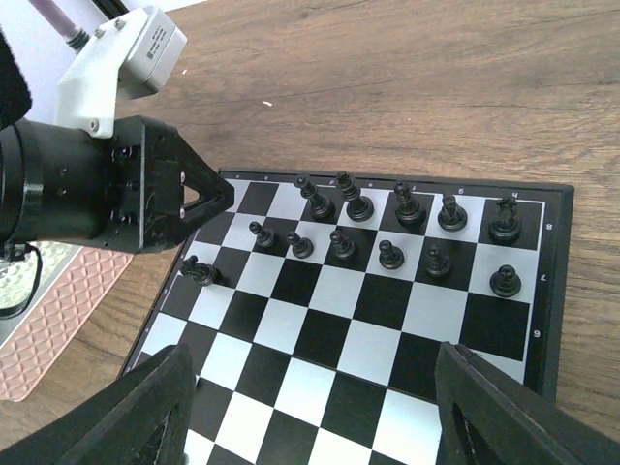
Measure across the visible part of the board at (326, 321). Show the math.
Physical size ≈ 28.3 cm
Edge pixels: (150, 313), (560, 332)
Apparent size = √((560 − 150)² + (332 − 313)²) = 410 px
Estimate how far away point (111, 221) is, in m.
0.190
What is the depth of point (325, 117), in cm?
35.9
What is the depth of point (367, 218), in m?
0.265
